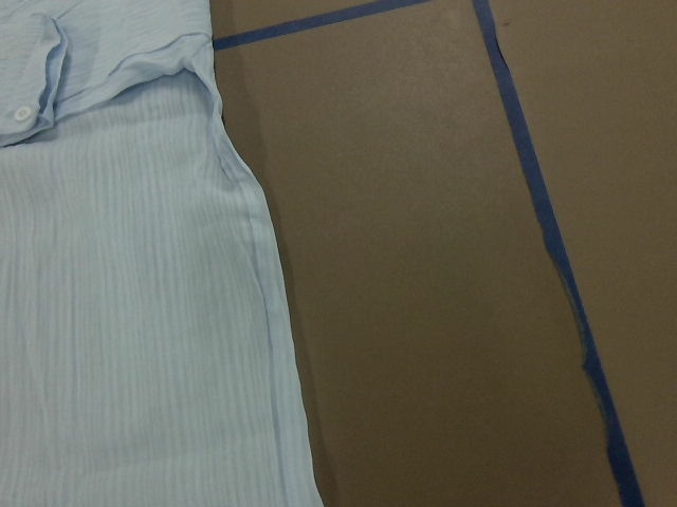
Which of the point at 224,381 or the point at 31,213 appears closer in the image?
the point at 224,381

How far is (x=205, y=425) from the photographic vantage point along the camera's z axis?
0.264m

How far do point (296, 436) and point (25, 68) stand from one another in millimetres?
327

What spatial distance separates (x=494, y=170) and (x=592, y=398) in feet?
0.437

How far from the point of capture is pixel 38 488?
265 mm

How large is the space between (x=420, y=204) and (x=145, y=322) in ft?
0.575

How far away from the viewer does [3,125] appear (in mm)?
337

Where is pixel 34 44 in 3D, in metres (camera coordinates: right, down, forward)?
(-0.229, -0.155, 0.364)

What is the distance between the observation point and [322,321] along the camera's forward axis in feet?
0.897

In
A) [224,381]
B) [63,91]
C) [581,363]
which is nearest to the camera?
[581,363]

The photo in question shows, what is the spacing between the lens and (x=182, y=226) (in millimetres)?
301

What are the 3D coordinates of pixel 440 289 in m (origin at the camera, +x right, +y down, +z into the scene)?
(0.056, 0.021, 0.269)

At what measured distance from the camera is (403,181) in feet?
0.959

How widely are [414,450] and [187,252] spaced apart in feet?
0.560

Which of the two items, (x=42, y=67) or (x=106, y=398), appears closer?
(x=106, y=398)

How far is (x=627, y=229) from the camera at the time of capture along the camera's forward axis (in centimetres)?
26.5

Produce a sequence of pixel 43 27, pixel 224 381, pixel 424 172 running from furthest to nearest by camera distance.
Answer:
pixel 43 27 → pixel 424 172 → pixel 224 381

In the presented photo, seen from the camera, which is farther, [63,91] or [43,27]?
[43,27]

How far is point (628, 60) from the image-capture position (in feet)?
0.970

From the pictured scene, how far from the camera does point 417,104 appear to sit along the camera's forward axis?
1.007 feet

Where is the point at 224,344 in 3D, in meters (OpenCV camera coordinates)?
(-0.065, 0.053, 0.276)

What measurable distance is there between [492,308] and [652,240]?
0.093 meters

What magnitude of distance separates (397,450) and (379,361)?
0.045m
